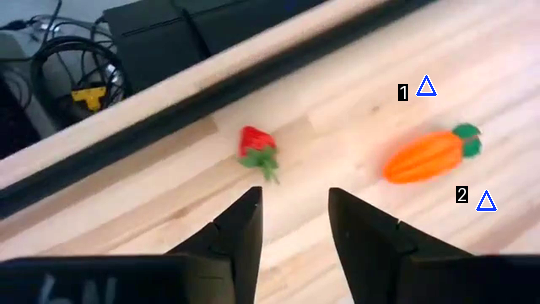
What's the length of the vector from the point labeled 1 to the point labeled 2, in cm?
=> 14.4 centimetres
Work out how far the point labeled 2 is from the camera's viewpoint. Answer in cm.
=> 29.3 centimetres
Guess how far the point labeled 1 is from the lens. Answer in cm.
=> 26.7 centimetres
